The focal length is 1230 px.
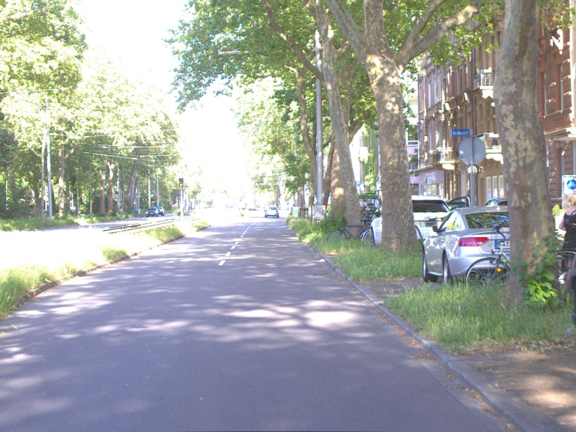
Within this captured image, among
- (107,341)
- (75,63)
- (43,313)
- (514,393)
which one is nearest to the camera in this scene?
(514,393)

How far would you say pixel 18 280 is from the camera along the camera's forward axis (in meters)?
18.5

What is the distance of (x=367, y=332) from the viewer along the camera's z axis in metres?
14.6

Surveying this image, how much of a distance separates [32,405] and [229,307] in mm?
8886

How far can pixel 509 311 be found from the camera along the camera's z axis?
13020 millimetres

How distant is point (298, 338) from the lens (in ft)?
45.9

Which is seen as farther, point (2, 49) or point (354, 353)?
point (2, 49)

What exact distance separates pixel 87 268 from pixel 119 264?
3565mm

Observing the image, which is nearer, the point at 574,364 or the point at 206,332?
the point at 574,364

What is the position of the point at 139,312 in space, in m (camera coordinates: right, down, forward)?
(-2.10, 1.35, 17.37)

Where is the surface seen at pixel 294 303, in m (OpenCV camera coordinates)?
(0.10, 1.33, 18.97)

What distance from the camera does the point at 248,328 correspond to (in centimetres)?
1514

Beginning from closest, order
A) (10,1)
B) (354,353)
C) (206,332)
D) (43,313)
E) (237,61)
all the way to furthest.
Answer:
1. (354,353)
2. (206,332)
3. (43,313)
4. (237,61)
5. (10,1)

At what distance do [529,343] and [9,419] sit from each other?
17.6 feet

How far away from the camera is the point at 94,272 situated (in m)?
26.5

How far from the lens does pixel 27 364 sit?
1176 centimetres

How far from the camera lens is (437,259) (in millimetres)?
22892

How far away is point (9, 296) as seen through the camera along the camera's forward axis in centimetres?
1671

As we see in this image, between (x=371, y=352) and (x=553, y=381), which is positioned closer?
(x=553, y=381)

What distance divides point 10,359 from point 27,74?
214 feet

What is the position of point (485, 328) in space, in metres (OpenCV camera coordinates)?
(1.96, 1.11, 12.23)

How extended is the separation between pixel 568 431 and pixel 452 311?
630 cm

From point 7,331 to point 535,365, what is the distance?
657 centimetres
